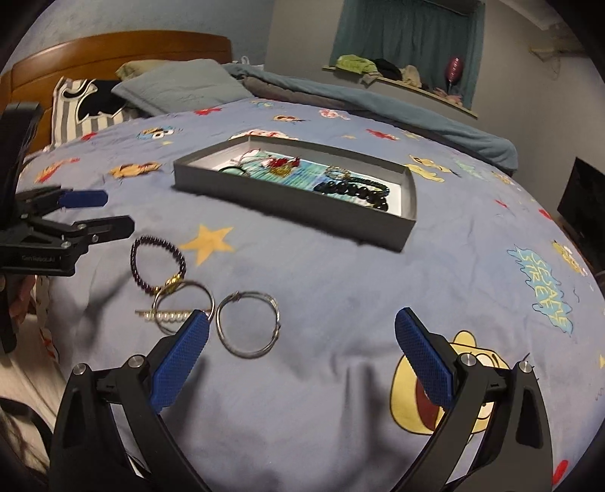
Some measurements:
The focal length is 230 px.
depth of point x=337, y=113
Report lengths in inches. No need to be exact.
It's roughly 37 inches from the lens.

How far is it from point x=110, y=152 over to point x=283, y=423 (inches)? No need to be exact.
The distance is about 24 inches.

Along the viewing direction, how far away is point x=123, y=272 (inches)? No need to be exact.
Point x=123, y=272 sits about 6 inches away.

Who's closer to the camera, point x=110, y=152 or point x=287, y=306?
Point x=287, y=306 is the nearer one.

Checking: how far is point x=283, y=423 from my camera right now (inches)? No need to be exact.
Its depth is about 4 inches.

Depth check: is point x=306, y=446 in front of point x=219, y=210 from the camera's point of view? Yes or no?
Yes

